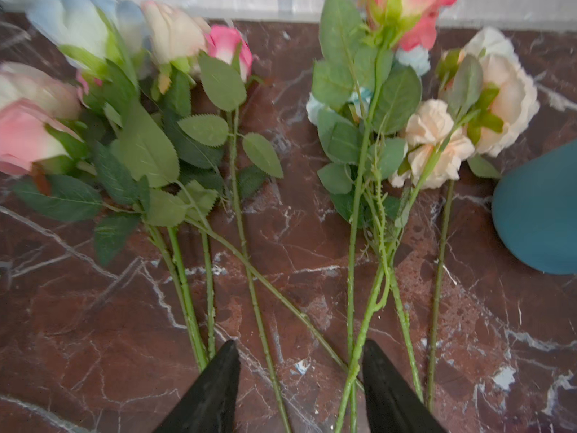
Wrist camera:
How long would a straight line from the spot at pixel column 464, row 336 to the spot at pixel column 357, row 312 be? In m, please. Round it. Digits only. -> 0.10
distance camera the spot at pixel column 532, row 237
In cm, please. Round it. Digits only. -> 19
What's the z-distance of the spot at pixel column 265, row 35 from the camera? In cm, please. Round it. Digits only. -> 30
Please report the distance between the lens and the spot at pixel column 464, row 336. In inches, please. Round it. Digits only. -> 8
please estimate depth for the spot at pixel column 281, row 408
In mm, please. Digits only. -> 196
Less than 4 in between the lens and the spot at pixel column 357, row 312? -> no
